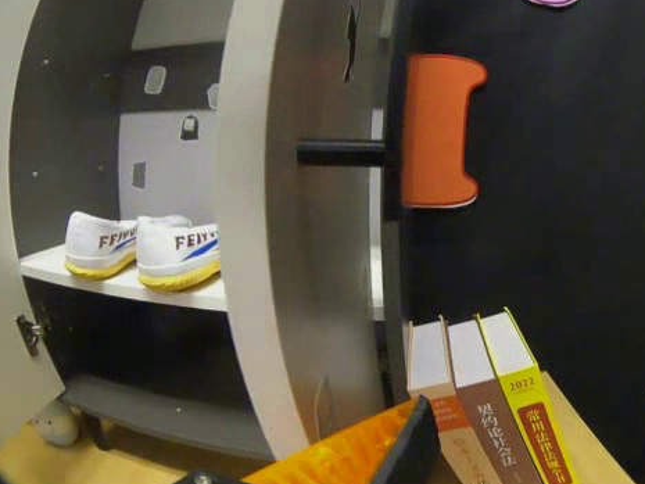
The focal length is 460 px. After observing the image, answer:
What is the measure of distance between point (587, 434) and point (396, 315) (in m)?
0.485

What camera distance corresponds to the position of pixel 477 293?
78.2 centimetres

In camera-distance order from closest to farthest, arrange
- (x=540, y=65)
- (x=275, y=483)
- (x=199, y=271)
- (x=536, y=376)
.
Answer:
(x=275, y=483) < (x=536, y=376) < (x=199, y=271) < (x=540, y=65)

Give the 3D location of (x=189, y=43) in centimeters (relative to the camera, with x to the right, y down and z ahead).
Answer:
(-26.1, -34.1, 65.4)

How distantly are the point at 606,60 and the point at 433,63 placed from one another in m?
0.347

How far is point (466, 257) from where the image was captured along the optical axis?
773 mm

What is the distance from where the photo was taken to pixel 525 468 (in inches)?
15.37

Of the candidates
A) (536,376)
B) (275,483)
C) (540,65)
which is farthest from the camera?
(540,65)

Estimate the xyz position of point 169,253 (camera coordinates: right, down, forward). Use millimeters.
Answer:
(-155, 16, 417)

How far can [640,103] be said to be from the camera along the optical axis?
25.10 inches

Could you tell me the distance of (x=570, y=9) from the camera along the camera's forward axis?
64.2 centimetres

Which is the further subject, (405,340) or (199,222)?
(199,222)

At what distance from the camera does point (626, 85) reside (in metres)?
0.640

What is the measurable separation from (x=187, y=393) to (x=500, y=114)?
73.1 centimetres

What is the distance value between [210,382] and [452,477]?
1.199 ft

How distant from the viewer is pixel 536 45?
26.46 inches

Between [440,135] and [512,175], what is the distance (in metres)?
0.157

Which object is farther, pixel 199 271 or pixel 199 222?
pixel 199 222

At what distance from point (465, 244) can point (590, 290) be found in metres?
0.270

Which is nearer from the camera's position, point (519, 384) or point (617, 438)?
point (519, 384)

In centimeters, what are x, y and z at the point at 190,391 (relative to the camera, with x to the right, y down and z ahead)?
(-21.1, 23.1, 57.9)

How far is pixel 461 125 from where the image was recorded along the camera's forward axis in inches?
28.49

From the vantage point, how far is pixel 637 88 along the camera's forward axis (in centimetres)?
63.4
